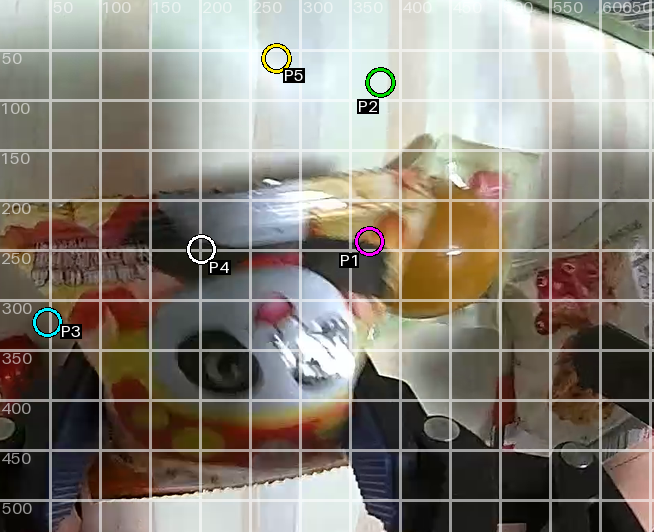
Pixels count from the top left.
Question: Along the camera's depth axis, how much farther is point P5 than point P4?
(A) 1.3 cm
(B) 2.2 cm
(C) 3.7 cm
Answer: C

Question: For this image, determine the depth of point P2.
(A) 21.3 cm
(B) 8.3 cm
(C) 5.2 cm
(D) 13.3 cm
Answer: D

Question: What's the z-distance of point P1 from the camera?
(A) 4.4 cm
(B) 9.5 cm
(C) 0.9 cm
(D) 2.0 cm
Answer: B

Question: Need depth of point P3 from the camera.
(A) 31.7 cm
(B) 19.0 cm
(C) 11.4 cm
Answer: C

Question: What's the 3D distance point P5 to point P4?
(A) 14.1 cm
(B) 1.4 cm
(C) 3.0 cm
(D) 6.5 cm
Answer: D

